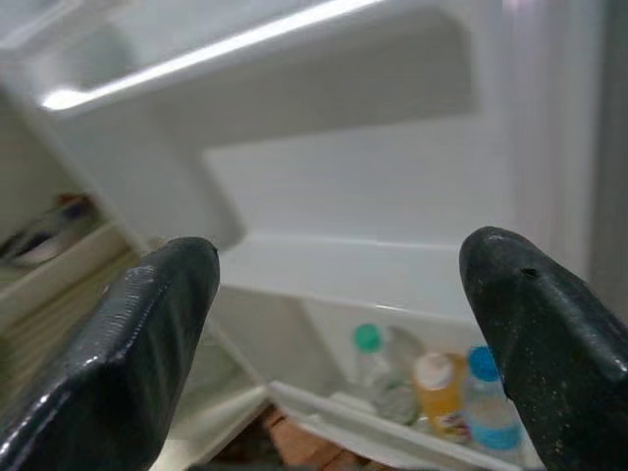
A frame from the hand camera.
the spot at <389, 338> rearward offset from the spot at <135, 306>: 40.6 cm.
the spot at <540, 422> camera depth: 7.1 cm.
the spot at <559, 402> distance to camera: 6.6 cm.
